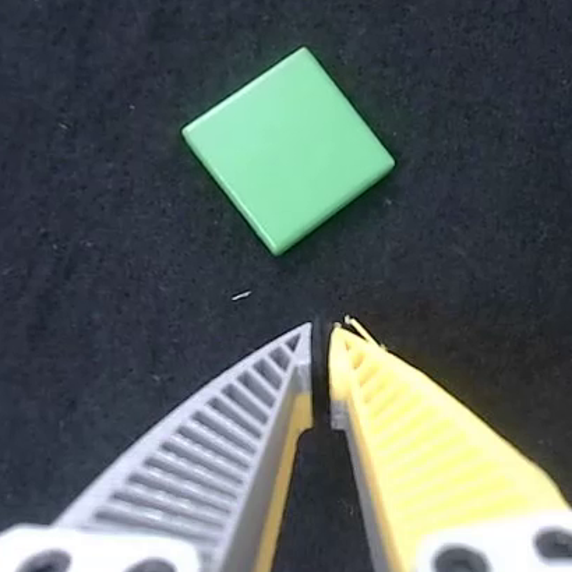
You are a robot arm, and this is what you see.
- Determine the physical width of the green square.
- 3.5 centimetres
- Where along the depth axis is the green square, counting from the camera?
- 14.4 centimetres
